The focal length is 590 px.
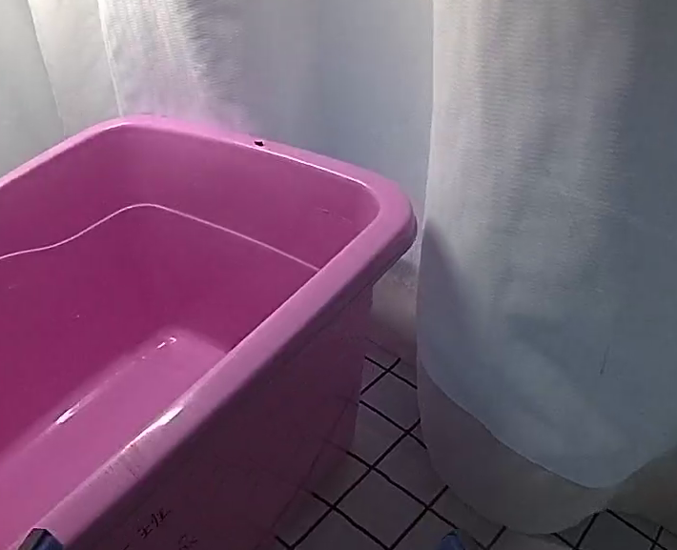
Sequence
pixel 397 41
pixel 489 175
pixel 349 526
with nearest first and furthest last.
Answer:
pixel 489 175
pixel 397 41
pixel 349 526

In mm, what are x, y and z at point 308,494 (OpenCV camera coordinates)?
(-17, 137, 349)

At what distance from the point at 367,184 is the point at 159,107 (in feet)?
0.552

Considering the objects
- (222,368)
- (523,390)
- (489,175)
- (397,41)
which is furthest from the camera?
(397,41)

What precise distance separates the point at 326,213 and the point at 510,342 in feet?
0.378

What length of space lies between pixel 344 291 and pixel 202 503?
0.347ft

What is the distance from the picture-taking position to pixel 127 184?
39.5 centimetres

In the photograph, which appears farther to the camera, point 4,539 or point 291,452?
point 4,539

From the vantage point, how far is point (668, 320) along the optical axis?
22.2cm

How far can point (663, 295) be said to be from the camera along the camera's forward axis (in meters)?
0.213

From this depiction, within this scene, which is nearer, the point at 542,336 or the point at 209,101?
the point at 542,336

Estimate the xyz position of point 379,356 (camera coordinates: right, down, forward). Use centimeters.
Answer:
(3.3, 6.3, 45.7)

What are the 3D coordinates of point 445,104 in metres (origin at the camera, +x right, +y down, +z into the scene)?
(0.047, -0.075, 0.245)

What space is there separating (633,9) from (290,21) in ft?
0.693

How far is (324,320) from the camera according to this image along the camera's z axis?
0.220 meters

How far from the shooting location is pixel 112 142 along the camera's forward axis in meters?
0.377

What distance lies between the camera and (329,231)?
31.5 centimetres

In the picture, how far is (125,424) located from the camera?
40.0cm

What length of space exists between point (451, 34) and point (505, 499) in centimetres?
26.0

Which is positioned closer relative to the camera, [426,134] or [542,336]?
[542,336]

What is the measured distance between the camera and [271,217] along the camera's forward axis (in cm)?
34.1

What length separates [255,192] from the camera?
1.116 ft

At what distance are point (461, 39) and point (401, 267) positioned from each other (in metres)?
0.219
